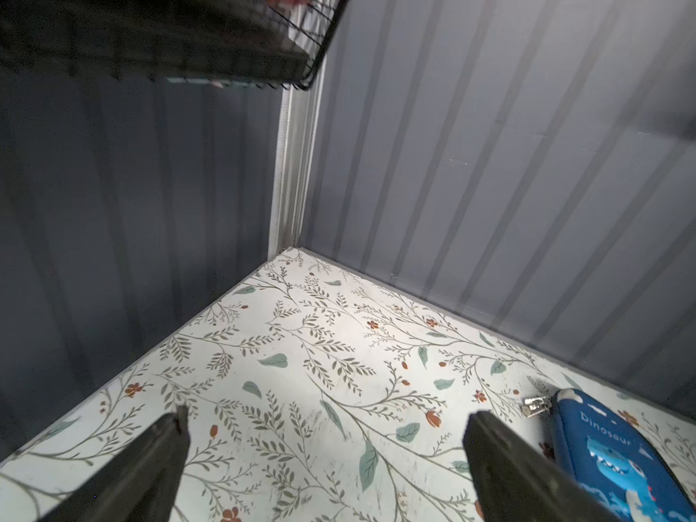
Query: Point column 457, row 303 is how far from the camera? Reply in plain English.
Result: Point column 457, row 303 sits about 493 mm away.
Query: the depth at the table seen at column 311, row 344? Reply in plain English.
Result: The depth is 350 mm.
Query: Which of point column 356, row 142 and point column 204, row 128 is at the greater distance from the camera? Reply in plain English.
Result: point column 356, row 142
